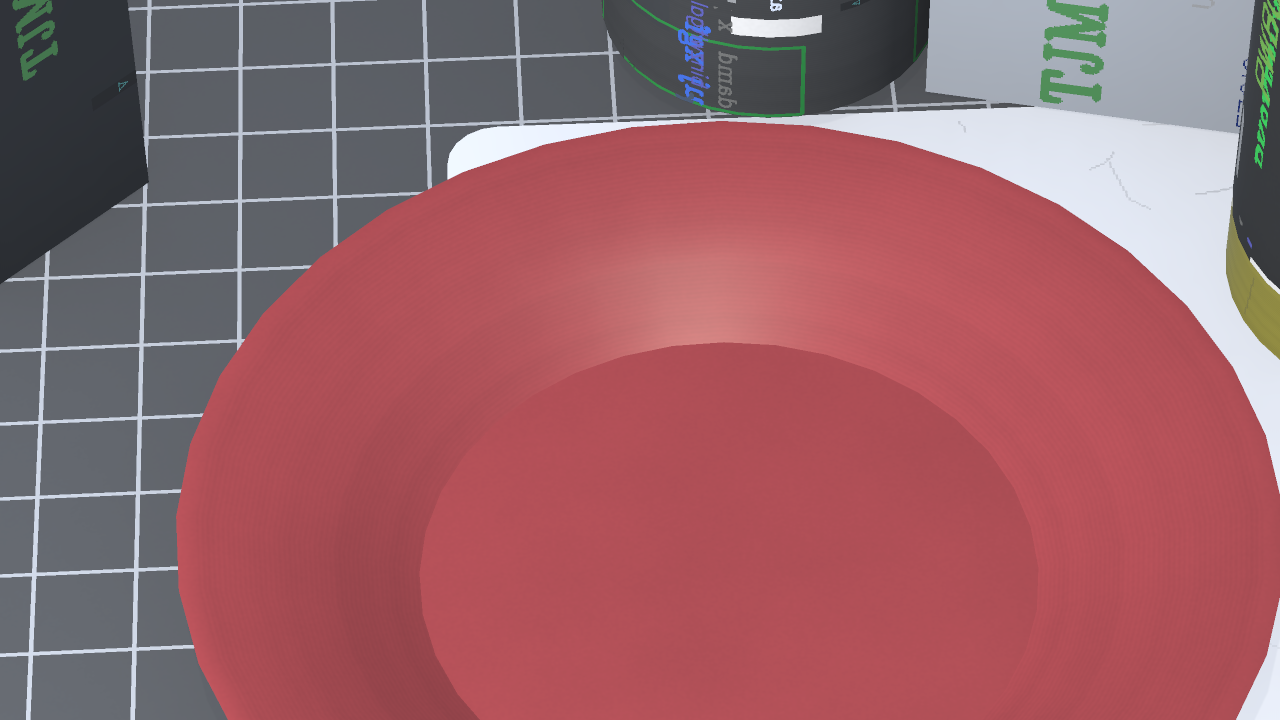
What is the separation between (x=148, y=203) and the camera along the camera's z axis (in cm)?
87.4

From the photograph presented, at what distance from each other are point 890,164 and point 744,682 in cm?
10.9

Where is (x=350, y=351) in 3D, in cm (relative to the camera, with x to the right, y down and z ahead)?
(-4.9, -0.1, 82.9)

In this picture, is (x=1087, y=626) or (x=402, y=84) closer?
(x=1087, y=626)

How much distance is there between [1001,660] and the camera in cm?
79.6

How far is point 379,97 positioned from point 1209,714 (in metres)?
0.212

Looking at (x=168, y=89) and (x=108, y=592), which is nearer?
(x=108, y=592)

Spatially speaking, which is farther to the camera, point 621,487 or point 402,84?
point 402,84

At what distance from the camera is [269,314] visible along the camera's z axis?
828 millimetres

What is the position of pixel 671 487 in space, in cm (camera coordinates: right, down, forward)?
(0.5, 2.2, 82.1)

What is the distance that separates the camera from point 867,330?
84.2 centimetres

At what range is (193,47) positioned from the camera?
0.901 m

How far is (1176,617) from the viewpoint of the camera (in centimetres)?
78.9

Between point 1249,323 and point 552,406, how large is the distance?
12.4 cm

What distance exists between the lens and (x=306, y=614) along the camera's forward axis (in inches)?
31.20

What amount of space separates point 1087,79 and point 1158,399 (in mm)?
83

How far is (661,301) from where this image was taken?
2.774 ft

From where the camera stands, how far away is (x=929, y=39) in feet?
2.886

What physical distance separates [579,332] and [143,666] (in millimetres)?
99

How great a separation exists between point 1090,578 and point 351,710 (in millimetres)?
125

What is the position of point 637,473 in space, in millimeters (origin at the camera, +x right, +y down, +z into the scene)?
(0, 19, 823)
